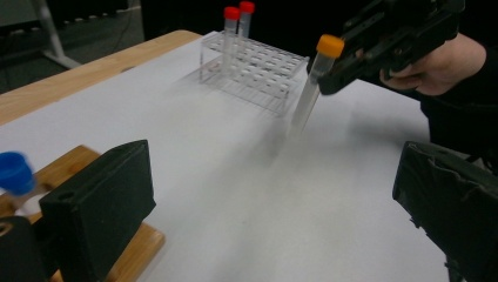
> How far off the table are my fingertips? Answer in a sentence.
The tips are 15 cm up.
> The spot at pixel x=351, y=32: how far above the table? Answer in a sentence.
Its height is 16 cm.
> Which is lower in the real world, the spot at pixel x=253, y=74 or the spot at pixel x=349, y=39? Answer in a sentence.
It's the spot at pixel x=253, y=74.
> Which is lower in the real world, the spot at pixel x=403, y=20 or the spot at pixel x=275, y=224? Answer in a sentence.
The spot at pixel x=275, y=224 is lower.
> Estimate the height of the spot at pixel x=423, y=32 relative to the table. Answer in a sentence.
Its height is 18 cm.
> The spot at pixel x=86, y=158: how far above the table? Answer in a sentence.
Its height is 9 cm.
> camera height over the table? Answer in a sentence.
It's 23 cm up.
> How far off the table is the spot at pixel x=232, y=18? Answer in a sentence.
Its height is 12 cm.
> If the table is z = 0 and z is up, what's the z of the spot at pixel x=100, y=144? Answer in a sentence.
Its height is 0 cm.
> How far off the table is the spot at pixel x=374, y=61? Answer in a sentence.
Its height is 15 cm.
